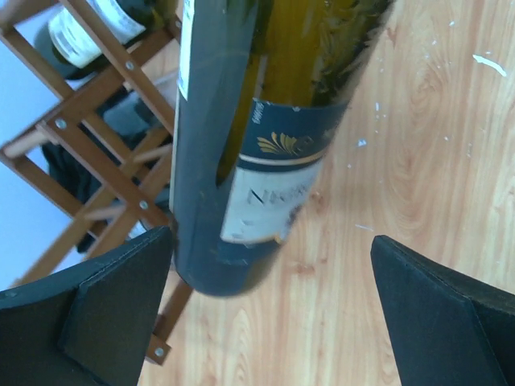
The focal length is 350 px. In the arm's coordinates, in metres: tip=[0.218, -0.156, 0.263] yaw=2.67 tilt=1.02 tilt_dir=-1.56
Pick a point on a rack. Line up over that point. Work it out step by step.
Rack: pixel (54, 129)
Spot straight below the gripper: (422, 215)
Gap right in the picture ≈ -0.236 m
Gap up in the picture ≈ 0.071 m
Picture right, in the arm's axes = (cos(yaw), sin(yaw)) = (cos(2.67), sin(2.67)) = (-0.891, 0.454)
Picture up, in the arm's axes = (-sin(yaw), cos(yaw)) = (-0.454, -0.891)
Move = gap right * picture right + gap up * picture up = -0.236 * (-0.891, 0.454) + 0.071 * (-0.454, -0.891) = (0.178, -0.170) m
New position = tip + move = (0.218, -0.156) + (0.178, -0.170) = (0.396, -0.326) m
Distance to move = sqrt(0.178^2 + (-0.170)^2) = 0.246 m
Lined up before the move (within 0.02 m)? 0.246 >= 0.02, so no
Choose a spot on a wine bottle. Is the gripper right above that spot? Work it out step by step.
Wine bottle: pixel (274, 56)
Spot straight below the gripper: (422, 215)
Gap right in the picture ≈ 0.022 m, ignoring height (the point only appears left of the landing spot because of the viewpoint)
Gap up in the picture ≈ 0.064 m
Picture right, in the arm's axes = (cos(yaw), sin(yaw)) = (cos(2.67), sin(2.67)) = (-0.891, 0.454)
Picture up, in the arm's axes = (-sin(yaw), cos(yaw)) = (-0.454, -0.891)
Move = gap right * picture right + gap up * picture up = 0.022 * (-0.891, 0.454) + 0.064 * (-0.454, -0.891) = (-0.049, -0.047) m
New position = tip + move = (0.218, -0.156) + (-0.049, -0.047) = (0.169, -0.203) m
Distance to move = sqrt((-0.049)^2 + (-0.047)^2) = 0.068 m
Lined up (within 0.02 m)? 0.068 >= 0.02, so no
